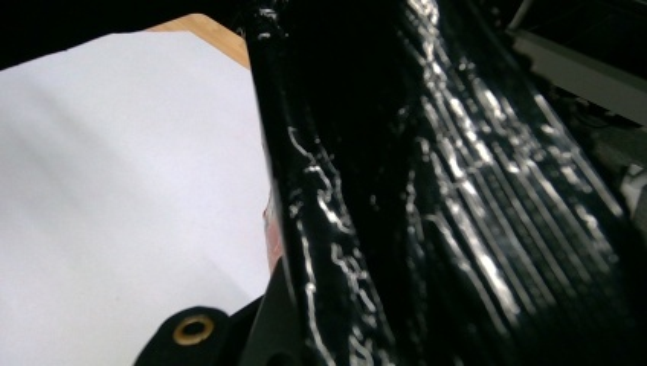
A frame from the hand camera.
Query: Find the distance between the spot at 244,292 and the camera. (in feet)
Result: approx. 1.1ft
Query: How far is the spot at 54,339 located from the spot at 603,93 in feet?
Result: approx. 6.1ft
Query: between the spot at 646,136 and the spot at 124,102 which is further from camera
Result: the spot at 646,136
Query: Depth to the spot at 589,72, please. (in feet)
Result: approx. 4.5ft
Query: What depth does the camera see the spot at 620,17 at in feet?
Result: approx. 4.6ft
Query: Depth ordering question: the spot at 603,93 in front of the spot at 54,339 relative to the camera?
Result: no
